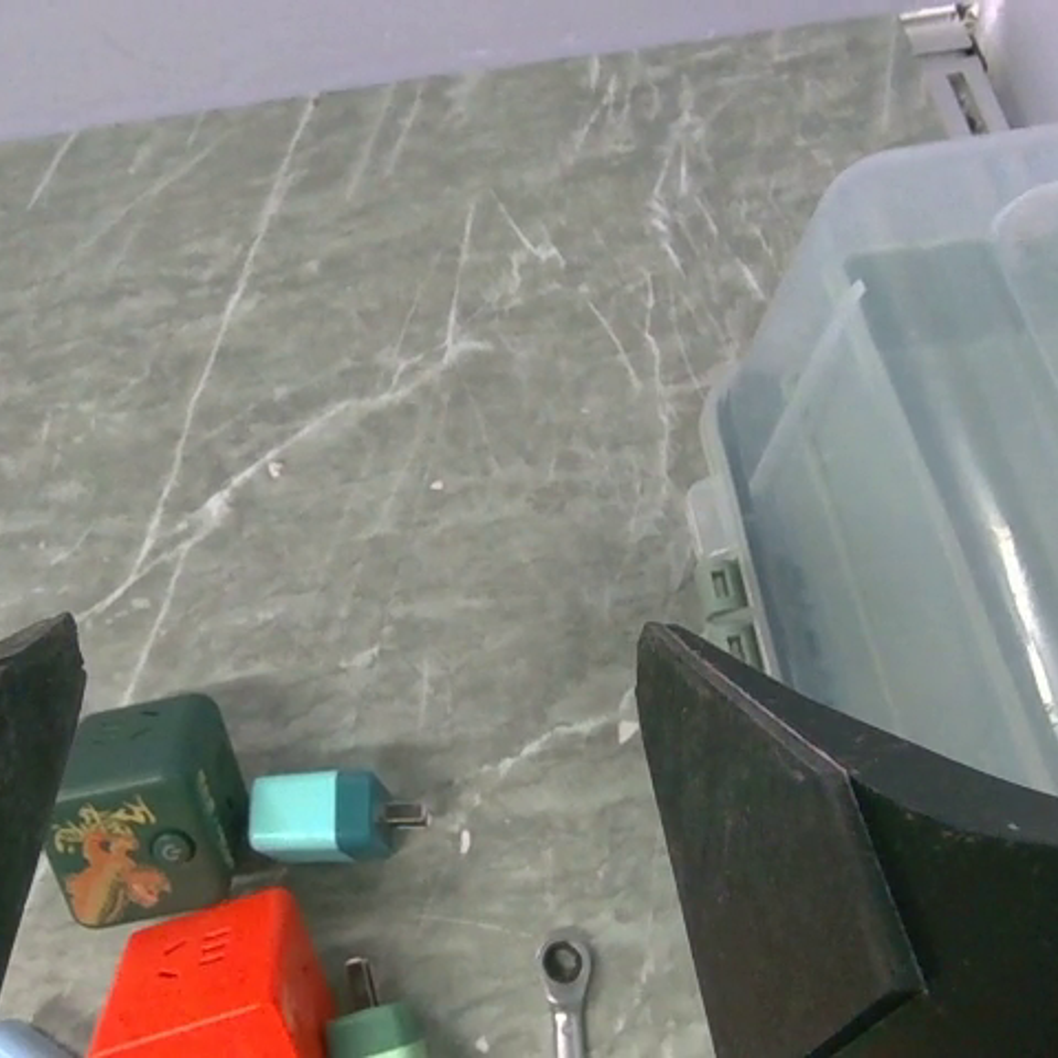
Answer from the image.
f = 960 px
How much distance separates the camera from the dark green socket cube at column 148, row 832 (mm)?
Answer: 314
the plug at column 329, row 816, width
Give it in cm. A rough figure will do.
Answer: 3
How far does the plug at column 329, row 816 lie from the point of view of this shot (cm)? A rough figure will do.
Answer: 33
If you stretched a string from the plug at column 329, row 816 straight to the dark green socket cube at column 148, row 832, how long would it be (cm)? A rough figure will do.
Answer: 6
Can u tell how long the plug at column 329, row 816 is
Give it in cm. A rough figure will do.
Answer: 7
